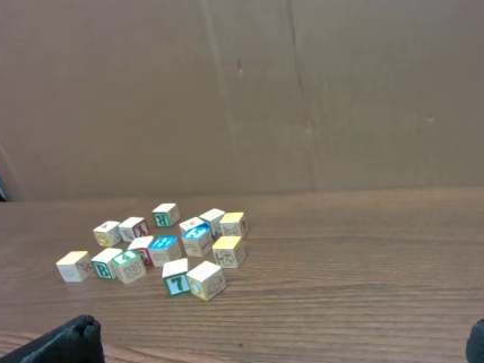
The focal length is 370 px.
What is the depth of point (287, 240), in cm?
51.4
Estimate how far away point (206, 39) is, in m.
0.600
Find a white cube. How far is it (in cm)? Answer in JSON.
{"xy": [74, 265], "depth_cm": 49.1}
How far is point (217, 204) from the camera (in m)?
0.678
